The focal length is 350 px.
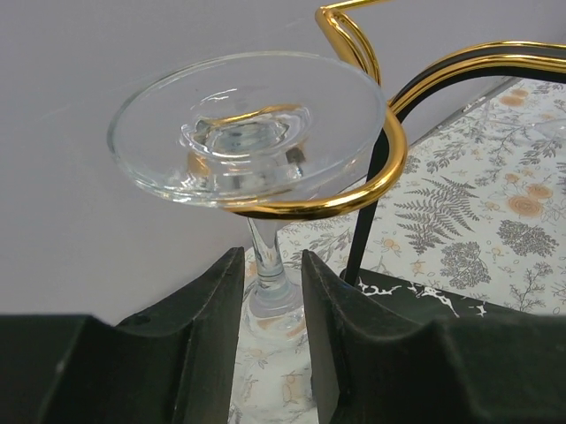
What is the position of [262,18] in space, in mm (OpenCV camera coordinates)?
(-12, -176, 307)

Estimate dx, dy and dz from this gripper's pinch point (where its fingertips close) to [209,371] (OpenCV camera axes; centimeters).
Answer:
(-1.1, 1.2, -8.4)

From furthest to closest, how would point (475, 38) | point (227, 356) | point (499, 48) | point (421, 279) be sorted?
point (475, 38), point (421, 279), point (499, 48), point (227, 356)

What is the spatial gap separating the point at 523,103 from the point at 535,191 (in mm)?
250

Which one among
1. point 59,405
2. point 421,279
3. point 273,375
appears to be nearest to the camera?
point 59,405

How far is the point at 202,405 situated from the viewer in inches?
2.71

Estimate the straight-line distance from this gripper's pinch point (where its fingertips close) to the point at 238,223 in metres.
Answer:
0.28

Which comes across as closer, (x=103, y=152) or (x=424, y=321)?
(x=103, y=152)

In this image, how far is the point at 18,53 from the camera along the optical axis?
0.707 feet

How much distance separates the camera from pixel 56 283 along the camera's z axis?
1.022ft

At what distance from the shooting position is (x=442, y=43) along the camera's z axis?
0.50 metres

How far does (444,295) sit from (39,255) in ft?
1.24

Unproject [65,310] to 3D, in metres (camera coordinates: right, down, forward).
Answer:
(-0.204, 0.092, 0.331)

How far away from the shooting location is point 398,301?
34.9cm

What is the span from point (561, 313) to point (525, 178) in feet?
0.71

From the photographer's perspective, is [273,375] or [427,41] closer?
[273,375]

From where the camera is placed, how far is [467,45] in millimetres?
545

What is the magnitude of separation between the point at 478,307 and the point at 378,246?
12.5 centimetres

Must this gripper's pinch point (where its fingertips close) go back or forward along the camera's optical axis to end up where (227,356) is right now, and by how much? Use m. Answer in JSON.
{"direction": "back", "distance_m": 0.058}

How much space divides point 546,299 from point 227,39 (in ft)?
1.33

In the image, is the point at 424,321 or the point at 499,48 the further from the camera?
the point at 424,321

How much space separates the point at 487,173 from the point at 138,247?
482 millimetres

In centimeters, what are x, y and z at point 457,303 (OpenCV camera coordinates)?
(18.0, 8.8, 34.2)

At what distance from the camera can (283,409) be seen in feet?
1.01

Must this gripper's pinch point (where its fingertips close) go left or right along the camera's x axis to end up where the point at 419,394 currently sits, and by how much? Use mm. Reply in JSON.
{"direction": "right", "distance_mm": 16}

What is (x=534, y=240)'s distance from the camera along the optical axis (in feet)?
1.34

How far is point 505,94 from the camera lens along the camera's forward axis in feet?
2.14
